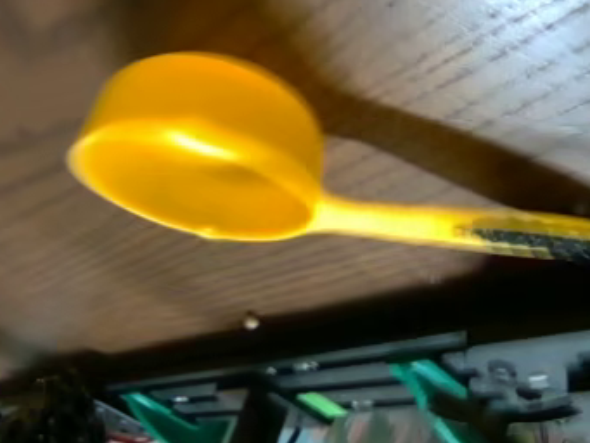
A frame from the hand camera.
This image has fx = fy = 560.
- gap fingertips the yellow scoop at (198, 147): 0.068m
